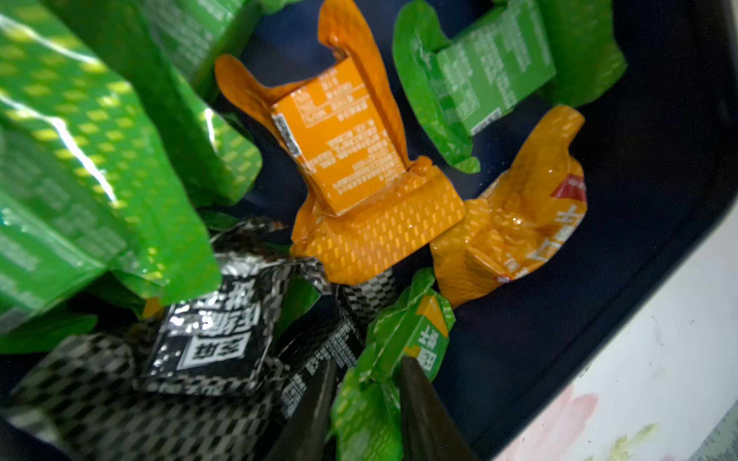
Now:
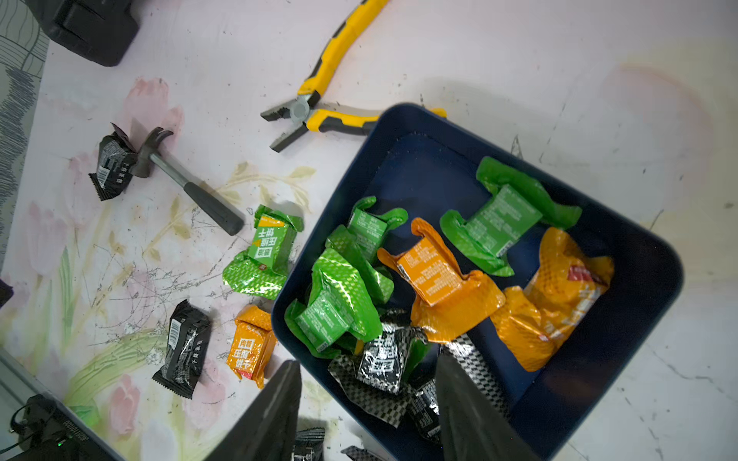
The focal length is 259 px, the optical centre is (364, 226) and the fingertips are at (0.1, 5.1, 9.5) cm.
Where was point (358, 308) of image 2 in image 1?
[143, 212]
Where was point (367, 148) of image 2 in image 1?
out of view
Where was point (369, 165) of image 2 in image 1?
out of view
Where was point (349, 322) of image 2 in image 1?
[106, 254]
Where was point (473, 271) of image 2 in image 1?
[420, 158]
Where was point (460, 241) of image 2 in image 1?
[413, 90]
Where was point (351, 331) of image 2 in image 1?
[117, 275]
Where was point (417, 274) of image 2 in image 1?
[318, 146]
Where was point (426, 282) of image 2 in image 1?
[335, 166]
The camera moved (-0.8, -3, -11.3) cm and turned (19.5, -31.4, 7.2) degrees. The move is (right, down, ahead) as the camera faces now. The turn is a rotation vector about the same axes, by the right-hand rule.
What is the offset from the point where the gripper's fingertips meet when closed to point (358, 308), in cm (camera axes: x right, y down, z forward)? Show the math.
In image 1: (143, 212)
Lens distortion: small
With the camera's turn undone = (143, 212) rotated by (-19.5, 31.4, -7.2) degrees = (323, 312)
Disparity in x = 323 - 358 = -35 px
Pixels from centre = 323 - 364 = -41 px
Depth = (focal length * move right - pixels from centre * move ahead) / disparity = (259 * (-0.8) - (-41) * (-11.3)) / (-35) = (-207.2 - 463.3) / (-35) = -670.5 / (-35) = 19.2 cm
Right of the camera ~ -0.4 cm
Down from the camera ~ 5.6 cm
From the fingertips = (right, down, depth) - fingertips = (-0.4, 5.6, 19.2) - (0.1, 5.1, 9.5) = (-0.5, 0.5, 9.7) cm
Between the fingers? no
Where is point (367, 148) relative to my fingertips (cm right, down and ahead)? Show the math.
In image 1: out of view, so can't triangulate
Estimated depth ~ 18.2 cm
Right of the camera ~ 0.2 cm
Down from the camera ~ -5.1 cm
From the fingertips = (right, down, depth) - fingertips = (0.2, -5.1, 18.2) - (0.1, 5.1, 9.5) = (0.1, -10.2, 8.7) cm
Between the fingers? no
